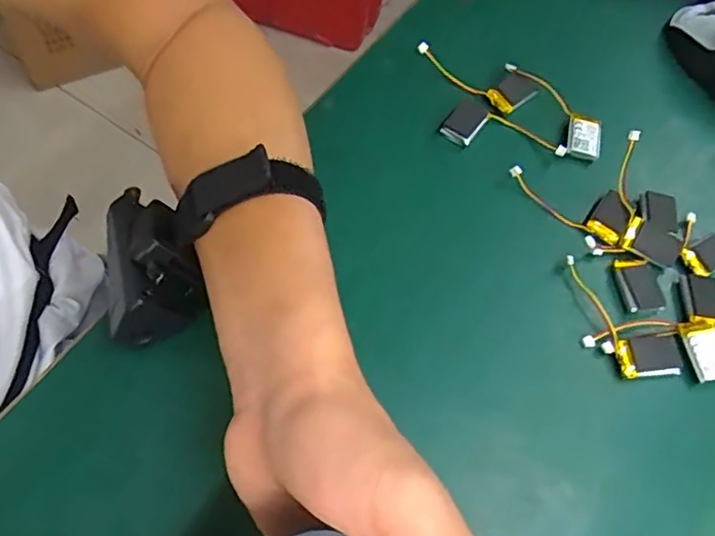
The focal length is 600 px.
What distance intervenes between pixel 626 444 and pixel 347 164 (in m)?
0.227

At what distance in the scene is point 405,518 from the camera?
0.167 metres

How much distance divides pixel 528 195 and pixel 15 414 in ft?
0.971

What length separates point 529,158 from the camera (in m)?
0.375

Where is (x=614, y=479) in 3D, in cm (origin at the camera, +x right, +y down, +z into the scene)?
(12.5, 10.3, 29.2)

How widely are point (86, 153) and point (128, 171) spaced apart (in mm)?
101

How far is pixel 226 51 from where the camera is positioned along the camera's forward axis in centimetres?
30.9

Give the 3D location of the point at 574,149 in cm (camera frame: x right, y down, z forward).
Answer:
(13.5, -7.3, 37.3)

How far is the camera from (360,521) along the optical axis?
6.77 inches

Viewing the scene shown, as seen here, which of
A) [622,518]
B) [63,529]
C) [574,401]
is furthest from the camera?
[574,401]

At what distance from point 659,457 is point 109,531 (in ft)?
0.844

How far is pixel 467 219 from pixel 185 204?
0.572 feet

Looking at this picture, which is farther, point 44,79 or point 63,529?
point 44,79

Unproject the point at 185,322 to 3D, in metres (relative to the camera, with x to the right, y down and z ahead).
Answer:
(-0.083, 0.026, 0.288)

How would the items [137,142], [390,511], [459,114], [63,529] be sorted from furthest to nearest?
[137,142], [459,114], [63,529], [390,511]

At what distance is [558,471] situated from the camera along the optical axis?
11.69 inches

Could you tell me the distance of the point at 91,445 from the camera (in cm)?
27.0

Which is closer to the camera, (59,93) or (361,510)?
(361,510)

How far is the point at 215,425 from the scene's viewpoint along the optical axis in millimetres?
272

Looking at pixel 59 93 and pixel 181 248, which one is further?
pixel 59 93

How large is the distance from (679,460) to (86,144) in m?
1.300

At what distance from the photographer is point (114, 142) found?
1.282 meters

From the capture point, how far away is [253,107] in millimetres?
294
